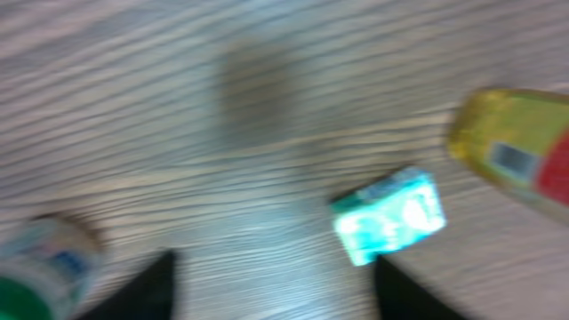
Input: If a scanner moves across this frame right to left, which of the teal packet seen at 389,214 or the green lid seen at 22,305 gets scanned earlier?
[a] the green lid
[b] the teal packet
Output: b
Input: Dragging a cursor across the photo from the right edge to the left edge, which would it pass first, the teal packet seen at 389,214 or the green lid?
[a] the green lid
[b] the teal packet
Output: b
